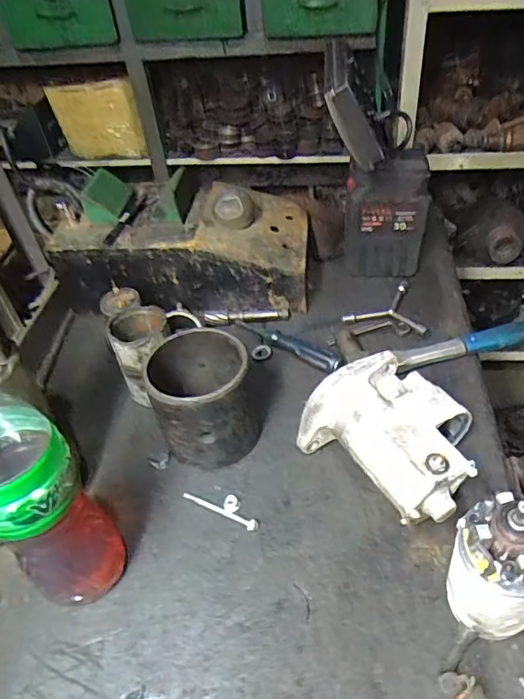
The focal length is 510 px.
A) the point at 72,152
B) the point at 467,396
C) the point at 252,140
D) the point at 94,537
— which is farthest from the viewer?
the point at 72,152

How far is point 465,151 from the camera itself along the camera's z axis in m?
1.237

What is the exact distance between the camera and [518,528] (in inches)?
13.21

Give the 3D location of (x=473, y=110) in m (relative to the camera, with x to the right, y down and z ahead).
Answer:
(0.516, -0.574, 1.270)

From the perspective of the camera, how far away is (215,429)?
519mm

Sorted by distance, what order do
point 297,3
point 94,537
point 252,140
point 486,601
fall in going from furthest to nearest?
point 252,140, point 297,3, point 94,537, point 486,601

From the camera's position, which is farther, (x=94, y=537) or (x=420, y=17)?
(x=420, y=17)

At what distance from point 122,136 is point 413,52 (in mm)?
837

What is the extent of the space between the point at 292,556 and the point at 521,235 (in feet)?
4.104

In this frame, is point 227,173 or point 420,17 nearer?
point 420,17

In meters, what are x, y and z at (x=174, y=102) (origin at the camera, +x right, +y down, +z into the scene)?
(-0.246, -0.703, 1.572)

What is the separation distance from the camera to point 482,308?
1576 mm

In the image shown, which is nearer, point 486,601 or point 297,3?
point 486,601

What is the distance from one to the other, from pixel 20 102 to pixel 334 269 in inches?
55.28

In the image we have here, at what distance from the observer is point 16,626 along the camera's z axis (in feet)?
1.521

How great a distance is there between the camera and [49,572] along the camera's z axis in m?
0.424

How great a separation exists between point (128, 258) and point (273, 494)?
0.376 meters

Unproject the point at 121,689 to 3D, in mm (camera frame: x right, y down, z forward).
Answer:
(-117, 285, 416)

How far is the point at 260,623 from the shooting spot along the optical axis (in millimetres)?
442

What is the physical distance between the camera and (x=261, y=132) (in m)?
1.539

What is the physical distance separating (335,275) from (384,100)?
1.938ft

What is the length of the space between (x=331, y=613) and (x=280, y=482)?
0.145 m

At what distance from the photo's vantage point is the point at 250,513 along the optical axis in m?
0.522
